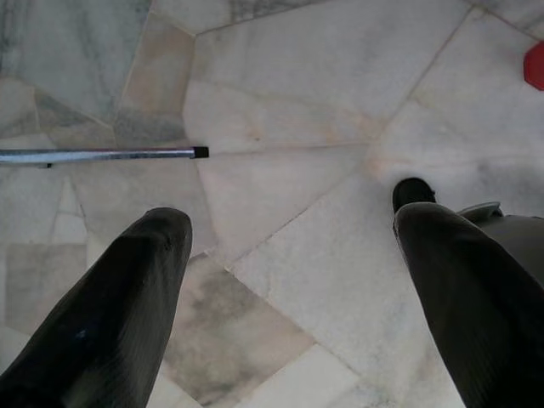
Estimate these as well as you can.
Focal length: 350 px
**Judging from the image, how far is point x=127, y=182 from point x=179, y=116? (Unit: inches) No need to be exact.**
7 inches

**If I'm looking through this camera, how far away is point x=350, y=257? (Unit: inches) No need to be exact.**
25 inches

**Quick one: depth of point x=31, y=79? (Unit: inches) No need to be exact.**
31 inches

**Distance from point x=257, y=274 to point x=387, y=285? (Unit: inches) No need to be exact.**
10 inches

